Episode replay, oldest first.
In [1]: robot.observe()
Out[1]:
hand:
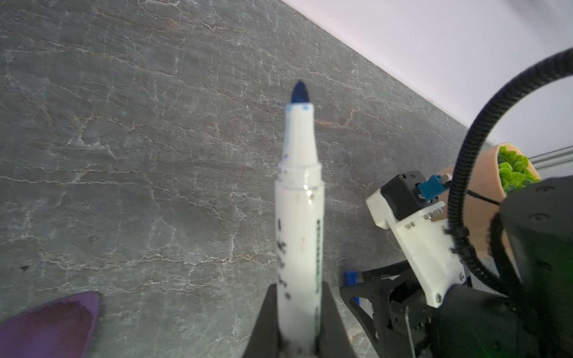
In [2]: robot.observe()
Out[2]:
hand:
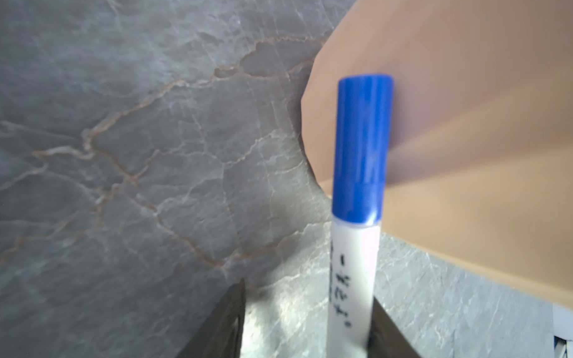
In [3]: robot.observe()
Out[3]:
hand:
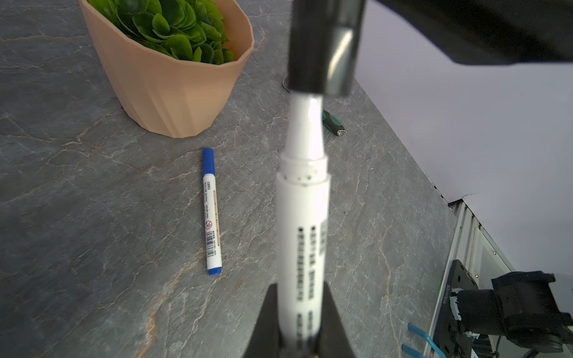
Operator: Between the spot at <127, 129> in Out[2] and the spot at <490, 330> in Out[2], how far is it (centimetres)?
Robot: Roughly 37.7 centimetres.
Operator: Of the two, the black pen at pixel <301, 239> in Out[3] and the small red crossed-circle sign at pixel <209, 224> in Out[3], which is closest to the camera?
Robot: The black pen.
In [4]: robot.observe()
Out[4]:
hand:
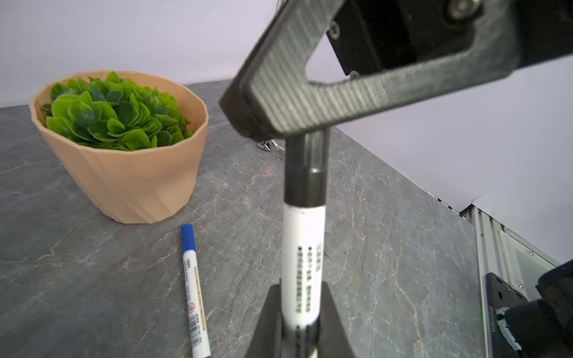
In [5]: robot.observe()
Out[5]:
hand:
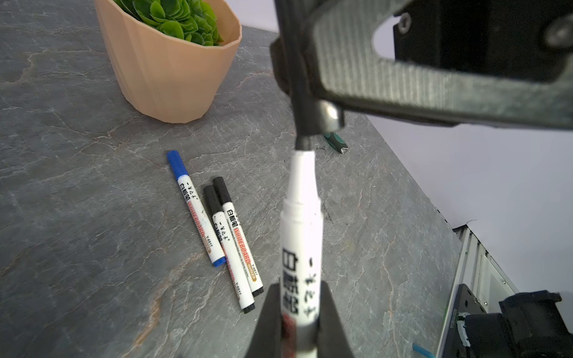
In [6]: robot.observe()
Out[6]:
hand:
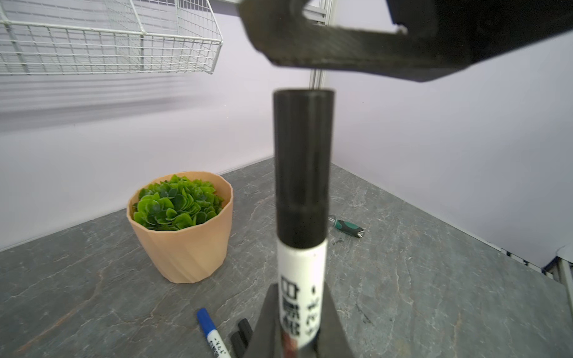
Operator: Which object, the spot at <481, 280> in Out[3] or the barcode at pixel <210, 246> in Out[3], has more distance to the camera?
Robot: The spot at <481, 280> in Out[3].
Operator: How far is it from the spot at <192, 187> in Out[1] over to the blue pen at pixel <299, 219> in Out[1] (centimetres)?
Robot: Roughly 18.5 centimetres.
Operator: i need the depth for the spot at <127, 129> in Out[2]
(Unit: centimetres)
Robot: Roughly 8.1 centimetres.
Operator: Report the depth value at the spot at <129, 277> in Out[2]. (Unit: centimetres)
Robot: Roughly 8.2 centimetres.
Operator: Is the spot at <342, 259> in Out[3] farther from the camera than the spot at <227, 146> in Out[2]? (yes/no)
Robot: Yes.
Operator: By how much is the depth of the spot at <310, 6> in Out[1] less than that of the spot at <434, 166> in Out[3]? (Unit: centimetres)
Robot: 21.6 centimetres.
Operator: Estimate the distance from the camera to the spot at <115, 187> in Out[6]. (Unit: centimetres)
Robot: Roughly 45.1 centimetres.
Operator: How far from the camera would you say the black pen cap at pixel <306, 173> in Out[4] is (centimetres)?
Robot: Roughly 5.6 centimetres.
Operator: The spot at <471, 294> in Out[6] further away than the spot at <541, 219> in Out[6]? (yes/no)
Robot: No.
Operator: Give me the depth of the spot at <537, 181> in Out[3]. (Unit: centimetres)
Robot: Roughly 46.9 centimetres.
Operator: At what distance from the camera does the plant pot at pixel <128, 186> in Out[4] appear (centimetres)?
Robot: Roughly 19.9 centimetres.
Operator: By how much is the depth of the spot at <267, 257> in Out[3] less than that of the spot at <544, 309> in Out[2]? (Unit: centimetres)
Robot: 8.1 centimetres.
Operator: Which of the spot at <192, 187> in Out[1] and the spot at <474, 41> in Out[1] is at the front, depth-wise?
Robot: The spot at <192, 187> in Out[1].
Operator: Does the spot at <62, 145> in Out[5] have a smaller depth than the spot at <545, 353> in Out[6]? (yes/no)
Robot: Yes.
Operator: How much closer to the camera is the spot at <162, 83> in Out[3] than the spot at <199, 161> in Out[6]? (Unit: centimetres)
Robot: 38.2 centimetres.
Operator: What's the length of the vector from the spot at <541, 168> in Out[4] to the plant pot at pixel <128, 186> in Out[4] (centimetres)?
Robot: Roughly 75.2 centimetres.
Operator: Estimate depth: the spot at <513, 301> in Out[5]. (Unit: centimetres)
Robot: Roughly 30.3 centimetres.
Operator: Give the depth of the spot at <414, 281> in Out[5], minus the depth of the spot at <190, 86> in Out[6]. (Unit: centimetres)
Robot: -11.9 centimetres.
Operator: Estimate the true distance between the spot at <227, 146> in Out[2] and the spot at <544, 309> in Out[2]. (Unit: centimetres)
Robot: Roughly 56.0 centimetres.
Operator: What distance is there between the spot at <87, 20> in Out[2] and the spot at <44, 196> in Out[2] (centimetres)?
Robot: Roughly 5.8 centimetres.
